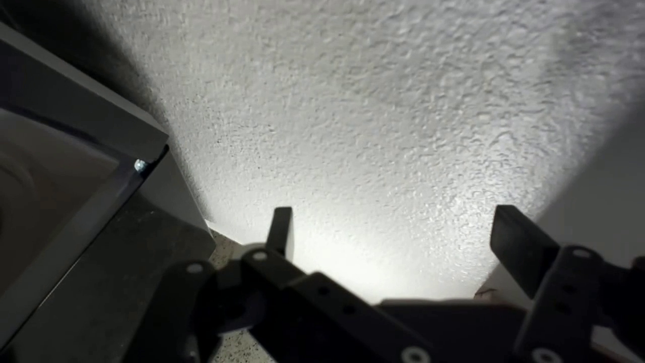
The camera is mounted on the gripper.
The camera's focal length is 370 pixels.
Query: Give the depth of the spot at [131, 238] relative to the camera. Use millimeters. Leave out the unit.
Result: 330
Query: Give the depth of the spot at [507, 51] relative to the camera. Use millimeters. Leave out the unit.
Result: 156
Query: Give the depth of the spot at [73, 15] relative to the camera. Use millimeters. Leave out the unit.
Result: 278
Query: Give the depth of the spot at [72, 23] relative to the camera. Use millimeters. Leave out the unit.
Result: 286
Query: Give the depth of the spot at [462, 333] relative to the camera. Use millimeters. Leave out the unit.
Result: 86
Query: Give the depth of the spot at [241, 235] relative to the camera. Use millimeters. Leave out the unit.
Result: 568
